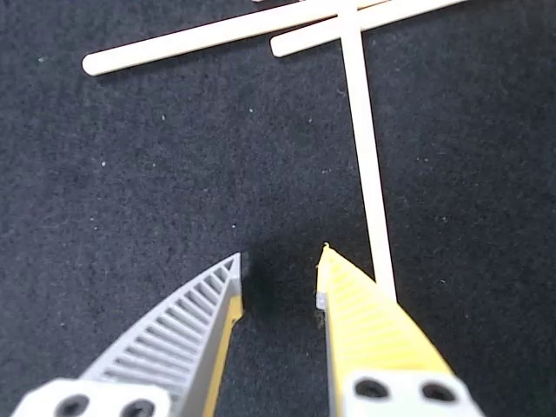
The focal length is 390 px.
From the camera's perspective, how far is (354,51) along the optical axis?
0.374 feet

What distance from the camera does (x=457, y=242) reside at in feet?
0.393

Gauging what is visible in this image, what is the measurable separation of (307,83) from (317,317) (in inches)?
2.80

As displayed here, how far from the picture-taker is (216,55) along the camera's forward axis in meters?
0.117

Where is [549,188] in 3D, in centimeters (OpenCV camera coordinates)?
(8.3, -0.4, 11.8)

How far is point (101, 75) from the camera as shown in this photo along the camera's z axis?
0.119m

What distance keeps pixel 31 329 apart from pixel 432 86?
5.72 inches

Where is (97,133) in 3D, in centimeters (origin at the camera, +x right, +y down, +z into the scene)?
(-5.2, -2.1, 12.1)

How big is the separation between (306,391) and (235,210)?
0.061 meters

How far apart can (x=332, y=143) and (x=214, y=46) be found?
45 millimetres

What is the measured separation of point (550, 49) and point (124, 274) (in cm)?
14.4

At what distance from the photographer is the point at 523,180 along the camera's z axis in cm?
11.8

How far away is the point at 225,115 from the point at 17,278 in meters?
0.084

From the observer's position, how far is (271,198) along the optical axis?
120 millimetres

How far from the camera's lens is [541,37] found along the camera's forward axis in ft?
0.374

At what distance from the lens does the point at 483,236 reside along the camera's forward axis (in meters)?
0.119

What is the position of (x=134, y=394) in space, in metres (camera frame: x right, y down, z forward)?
(-0.024, 0.034, 0.070)

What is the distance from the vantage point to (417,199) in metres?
0.119
